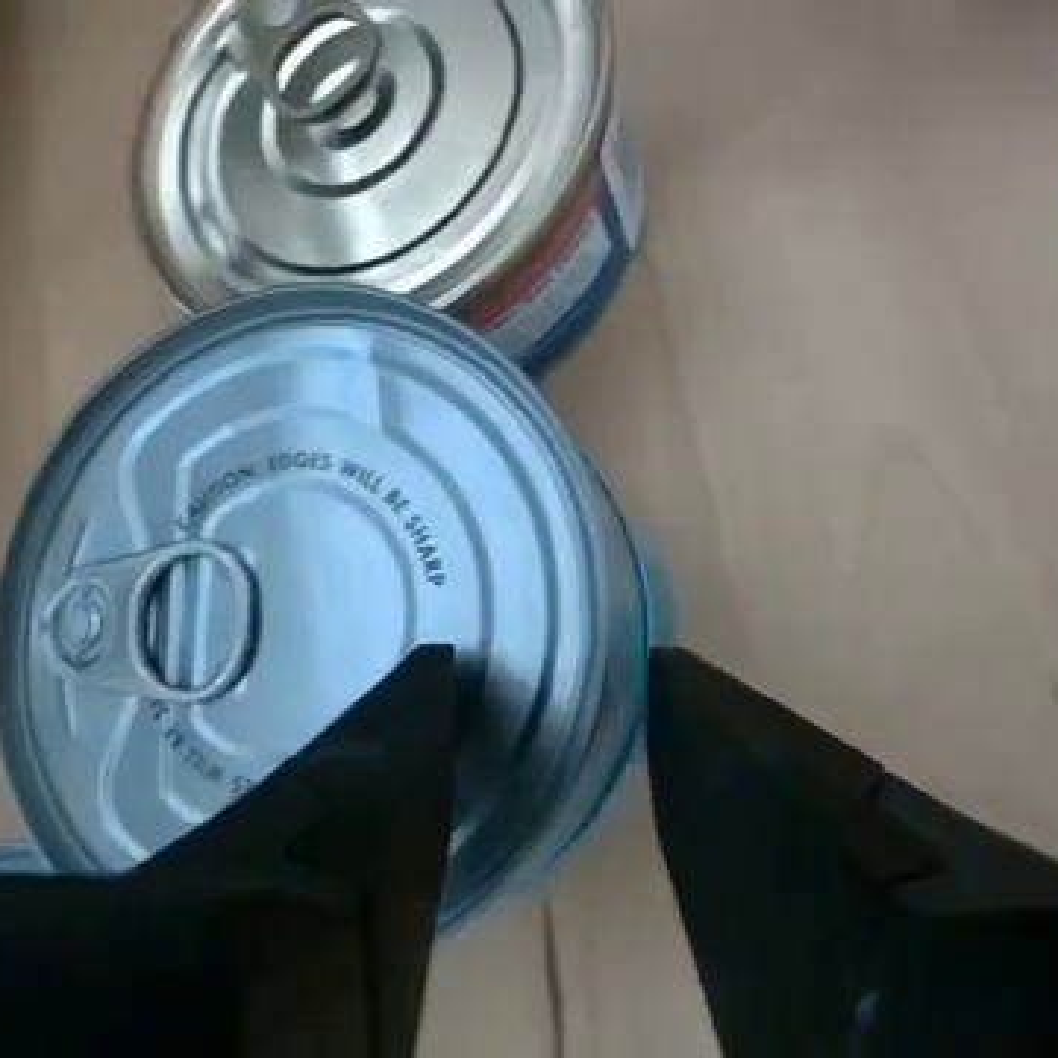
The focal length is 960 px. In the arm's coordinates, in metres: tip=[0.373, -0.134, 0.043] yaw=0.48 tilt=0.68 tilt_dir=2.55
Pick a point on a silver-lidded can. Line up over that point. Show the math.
Silver-lidded can: pixel (321, 601)
Going straight down, the gripper lands at: (534, 703)
Error right in the picture ~ -0.023 m
Error up in the picture ~ 0.012 m
Picture right, in the arm's axes = (cos(yaw), sin(yaw)) = (cos(0.48), sin(0.48)) = (0.887, 0.462)
Picture up, in the arm's axes = (-sin(yaw), cos(yaw)) = (-0.462, 0.887)
Move = error right * picture right + error up * picture up = -0.023 * (0.887, 0.462) + 0.012 * (-0.462, 0.887) = (-0.026, 0.000) m
Goal = tip + move = (0.373, -0.134) + (-0.026, 0.000) = (0.347, -0.134) m
Length of the move = sqrt((-0.026)**2 + 0.000**2) = 0.026 m
Lined up before moving (within 0.02 m)? 0.026 >= 0.02, so no
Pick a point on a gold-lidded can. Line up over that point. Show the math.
Gold-lidded can: pixel (377, 133)
Going straight down, the gripper lands at: (534, 703)
Error right in the picture ~ -0.021 m
Error up in the picture ~ 0.079 m
Picture right, in the arm's axes = (cos(yaw), sin(yaw)) = (cos(0.48), sin(0.48)) = (0.887, 0.462)
Picture up, in the arm's axes = (-sin(yaw), cos(yaw)) = (-0.462, 0.887)
Move = error right * picture right + error up * picture up = -0.021 * (0.887, 0.462) + 0.079 * (-0.462, 0.887) = (-0.055, 0.060) m
Goal = tip + move = (0.373, -0.134) + (-0.055, 0.060) = (0.318, -0.074) m
Length of the move = sqrt((-0.055)**2 + 0.060**2) = 0.081 m
Lined up before moving (within 0.02 m)? 0.081 >= 0.02, so no
